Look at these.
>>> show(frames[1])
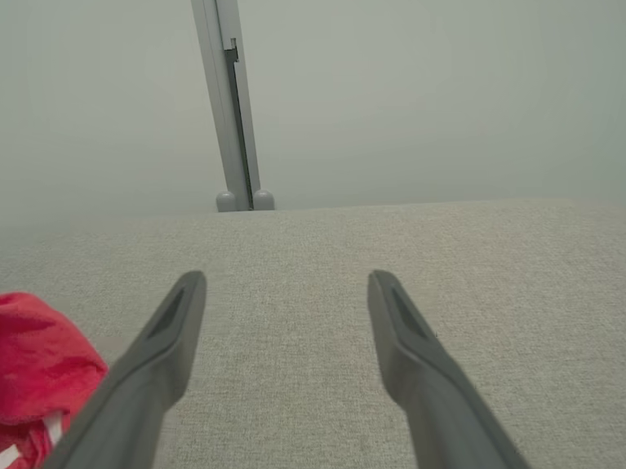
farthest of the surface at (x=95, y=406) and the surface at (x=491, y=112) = The surface at (x=491, y=112)
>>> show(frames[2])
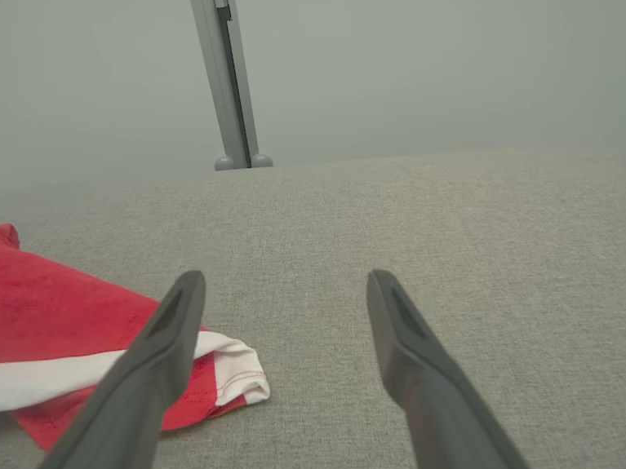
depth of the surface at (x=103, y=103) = 70.9 cm
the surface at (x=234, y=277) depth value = 28.0 cm
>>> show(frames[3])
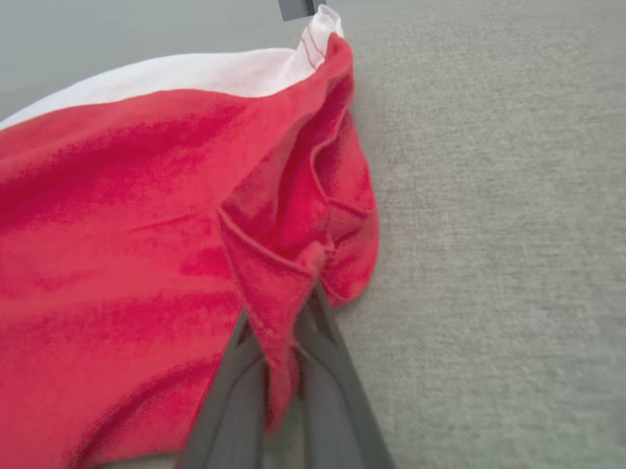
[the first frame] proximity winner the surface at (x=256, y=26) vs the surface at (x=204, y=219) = The surface at (x=204, y=219)
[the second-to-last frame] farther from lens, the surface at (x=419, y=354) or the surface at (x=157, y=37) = The surface at (x=157, y=37)
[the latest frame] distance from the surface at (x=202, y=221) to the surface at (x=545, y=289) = 9.6 cm
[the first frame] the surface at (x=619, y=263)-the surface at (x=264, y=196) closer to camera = The surface at (x=619, y=263)
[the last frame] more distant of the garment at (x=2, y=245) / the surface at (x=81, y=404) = The garment at (x=2, y=245)
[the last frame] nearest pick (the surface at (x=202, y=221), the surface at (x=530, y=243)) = The surface at (x=530, y=243)
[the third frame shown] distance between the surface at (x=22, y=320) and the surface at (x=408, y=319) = 10.7 cm
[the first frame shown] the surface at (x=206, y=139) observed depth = 71.9 cm
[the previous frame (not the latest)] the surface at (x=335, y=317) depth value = 24.7 cm
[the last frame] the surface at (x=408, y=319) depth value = 9.8 cm
